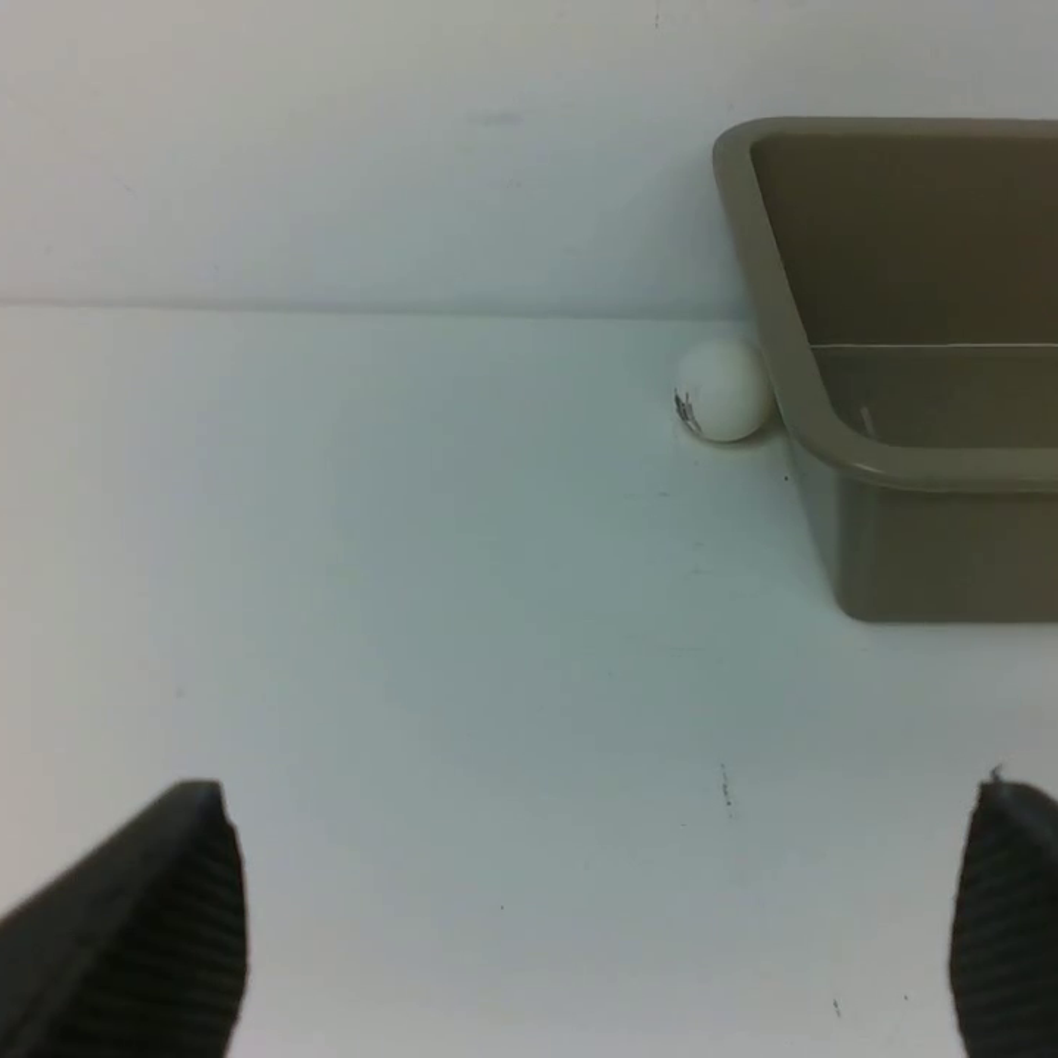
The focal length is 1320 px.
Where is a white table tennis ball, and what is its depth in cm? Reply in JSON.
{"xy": [725, 398], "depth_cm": 50.6}
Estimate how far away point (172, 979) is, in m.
0.098
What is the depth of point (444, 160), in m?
0.540
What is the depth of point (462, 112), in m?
0.527
